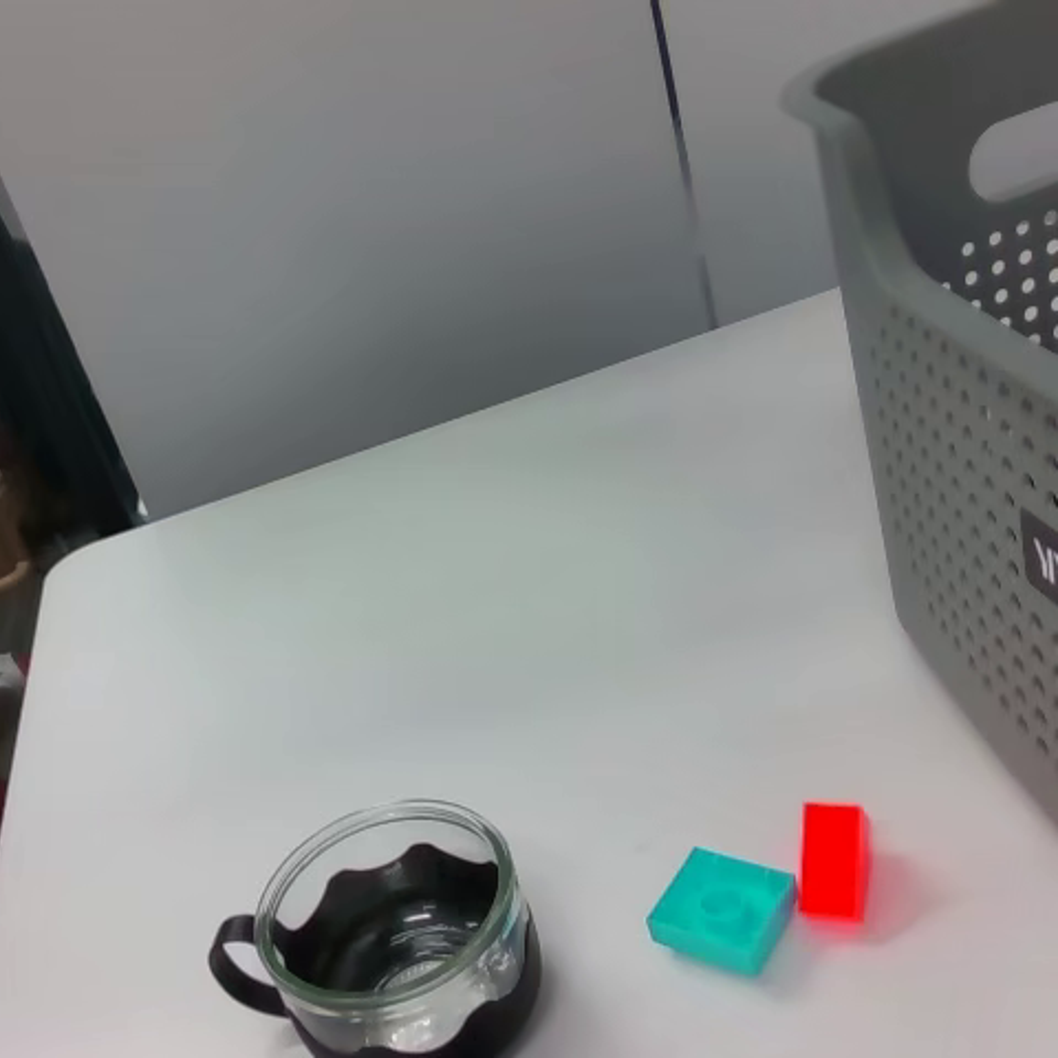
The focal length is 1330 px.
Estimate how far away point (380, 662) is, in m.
0.556
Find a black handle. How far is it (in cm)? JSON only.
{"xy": [236, 931], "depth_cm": 38.2}
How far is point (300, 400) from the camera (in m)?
0.832
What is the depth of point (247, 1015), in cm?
41.2
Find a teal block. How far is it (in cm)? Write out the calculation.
Position in the image: (721, 913)
Edge pixels: (669, 890), (781, 930)
Apparent size = sqrt((781 - 669)^2 + (930 - 890)^2) = 119 px
True size ≈ 3.2 cm
Distance from the camera = focal length * true size / apparent size = 1330 * 3.2 / 119 = 35.8 cm
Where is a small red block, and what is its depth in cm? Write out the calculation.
Position in the image: (834, 827)
Edge pixels: (831, 917), (838, 804)
Apparent size = sqrt((838 - 831)^2 + (917 - 804)^2) = 113 px
True size ≈ 3.1 cm
Distance from the camera = focal length * true size / apparent size = 1330 * 3.1 / 113 = 36.5 cm
